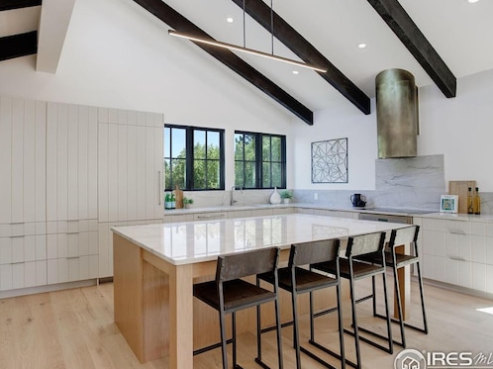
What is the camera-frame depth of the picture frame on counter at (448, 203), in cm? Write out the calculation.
Edges: (448, 194), (448, 213)
True size across the line of sight ≈ 24.0 cm
Apparent size = 213 − 194 = 19 px
Focal length ≈ 320 px
Distance = focal length × true size / apparent size = 320 × 24.0 / 19 = 404.2 cm
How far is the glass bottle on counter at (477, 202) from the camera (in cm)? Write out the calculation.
Edges: (477, 186), (476, 214)
True size across the line of sight ≈ 34.6 cm
Apparent size = √((477 − 476)² + (214 − 186)²) = 28 px
Distance = focal length × true size / apparent size = 320 × 34.6 / 28 = 395.4 cm
